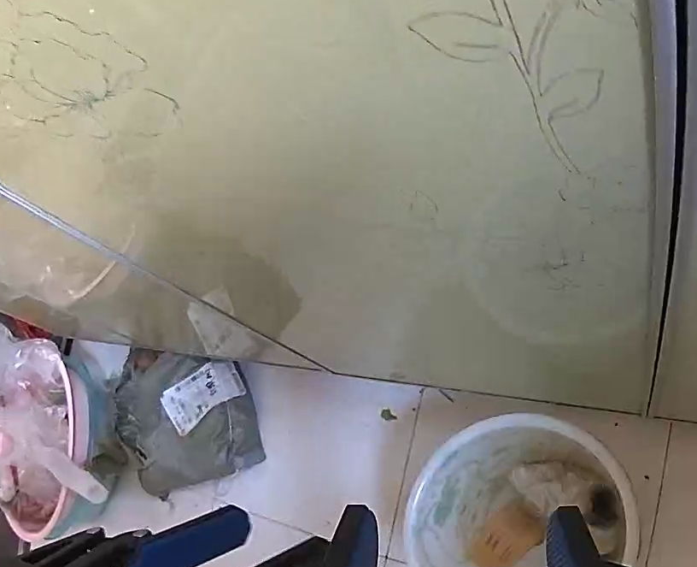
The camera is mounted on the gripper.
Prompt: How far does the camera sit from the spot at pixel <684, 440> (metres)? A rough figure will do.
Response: 0.40 m from the camera.

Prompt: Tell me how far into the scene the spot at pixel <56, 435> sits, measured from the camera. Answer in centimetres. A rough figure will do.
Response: It's about 68 cm away.

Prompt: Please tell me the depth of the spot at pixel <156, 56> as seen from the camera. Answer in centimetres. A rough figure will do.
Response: It's 13 cm away.

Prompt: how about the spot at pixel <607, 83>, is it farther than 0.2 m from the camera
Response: No.

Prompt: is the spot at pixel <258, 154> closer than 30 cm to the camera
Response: Yes.

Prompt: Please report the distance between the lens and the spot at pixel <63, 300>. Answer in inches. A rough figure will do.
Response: 21 in, roughly.

